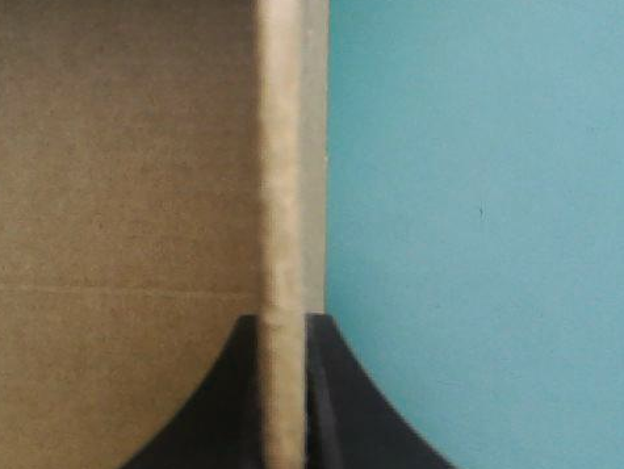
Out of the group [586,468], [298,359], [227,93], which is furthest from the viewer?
[586,468]

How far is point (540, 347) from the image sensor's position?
0.386 meters

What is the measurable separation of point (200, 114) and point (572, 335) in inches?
11.55

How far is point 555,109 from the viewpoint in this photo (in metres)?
0.425

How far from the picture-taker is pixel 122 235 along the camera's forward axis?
0.176m

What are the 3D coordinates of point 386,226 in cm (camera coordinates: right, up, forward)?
(4.7, 0.5, 41.3)

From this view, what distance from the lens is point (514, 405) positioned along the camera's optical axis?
379mm

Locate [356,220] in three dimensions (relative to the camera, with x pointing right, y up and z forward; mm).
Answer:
(28, 9, 415)

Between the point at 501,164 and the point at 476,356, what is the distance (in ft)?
0.398

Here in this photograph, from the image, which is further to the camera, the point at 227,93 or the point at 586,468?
the point at 586,468

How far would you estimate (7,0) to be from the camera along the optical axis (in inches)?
6.54

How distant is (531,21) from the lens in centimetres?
44.5

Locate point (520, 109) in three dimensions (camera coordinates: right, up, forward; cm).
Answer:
(13.6, 8.2, 42.7)

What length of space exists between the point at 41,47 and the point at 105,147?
0.103ft

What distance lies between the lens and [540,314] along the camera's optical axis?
15.39 inches

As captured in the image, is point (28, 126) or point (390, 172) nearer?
point (28, 126)

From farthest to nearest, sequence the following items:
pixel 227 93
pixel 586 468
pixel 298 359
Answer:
pixel 586 468 > pixel 227 93 > pixel 298 359

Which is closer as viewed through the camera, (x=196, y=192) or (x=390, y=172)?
(x=196, y=192)

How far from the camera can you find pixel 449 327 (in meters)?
0.393

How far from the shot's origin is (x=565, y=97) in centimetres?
42.7

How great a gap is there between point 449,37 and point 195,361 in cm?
34.0

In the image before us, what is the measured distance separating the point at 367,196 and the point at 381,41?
4.54 inches

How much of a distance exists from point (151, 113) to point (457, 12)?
13.34 inches
